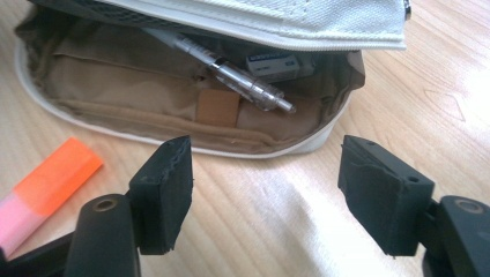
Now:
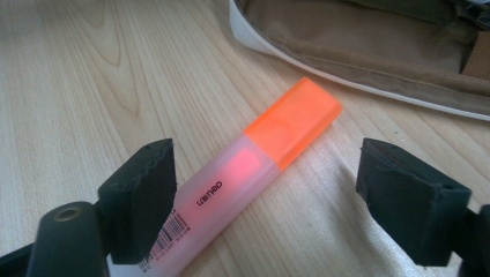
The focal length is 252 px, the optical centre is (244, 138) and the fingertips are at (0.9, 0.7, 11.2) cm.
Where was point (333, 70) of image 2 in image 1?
[104, 124]
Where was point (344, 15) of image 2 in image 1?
[123, 76]
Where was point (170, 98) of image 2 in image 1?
out of view
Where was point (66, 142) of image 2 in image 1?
out of view
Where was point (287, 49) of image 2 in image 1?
[69, 109]
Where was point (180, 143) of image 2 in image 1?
out of view
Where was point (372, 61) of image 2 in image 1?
[135, 113]
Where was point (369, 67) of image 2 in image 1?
[133, 119]
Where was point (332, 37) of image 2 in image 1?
[110, 95]
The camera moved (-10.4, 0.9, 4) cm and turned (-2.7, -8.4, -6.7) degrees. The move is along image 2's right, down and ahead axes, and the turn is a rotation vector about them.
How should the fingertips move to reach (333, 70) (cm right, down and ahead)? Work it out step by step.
Same point in image 1: (104, 124)
Lens distortion: small
With the camera's turn undone = (104, 124) rotated by (2.7, 8.4, 6.7) degrees = (151, 100)
Disparity in x = 151 - 333 = -182 px
Pixels from centre = 151 - 244 = -93 px
Depth = (focal length * move right - pixels from centre * move ahead) / disparity = (252 * (-10.4) - (-93) * 4) / (-182) = (-2620.8 - (-372)) / (-182) = -2248.8 / (-182) = 12.4 cm
Right of the camera = (x - centre x) * depth / focal length = (333 - 244) * 12.4 / 252 = 4.4 cm
Down from the camera = (y - centre y) * depth / focal length = (70 - 138) * 12.4 / 252 = -3.3 cm
Offset = (right, down, depth) - fingertips = (4.4, -3.3, 12.4) - (0.9, 0.7, 11.2) = (3.5, -4.0, 1.2) cm
Between the fingers? no
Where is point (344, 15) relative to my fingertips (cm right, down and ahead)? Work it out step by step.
Same point in image 1: (123, 76)
Lens distortion: small
With the camera's turn undone = (123, 76) rotated by (2.7, 8.4, 6.7) degrees = (173, 56)
Disparity in x = 173 - 344 = -171 px
Pixels from centre = 173 - 244 = -71 px
Depth = (focal length * move right - pixels from centre * move ahead) / disparity = (252 * (-10.4) - (-71) * 4) / (-171) = (-2620.8 - (-284)) / (-171) = -2336.8 / (-171) = 13.7 cm
Right of the camera = (x - centre x) * depth / focal length = (344 - 244) * 13.7 / 252 = 5.4 cm
Down from the camera = (y - centre y) * depth / focal length = (15 - 138) * 13.7 / 252 = -6.7 cm
Offset = (right, down, depth) - fingertips = (5.4, -6.7, 13.7) - (0.9, 0.7, 11.2) = (4.5, -7.4, 2.5) cm
Between the fingers? no
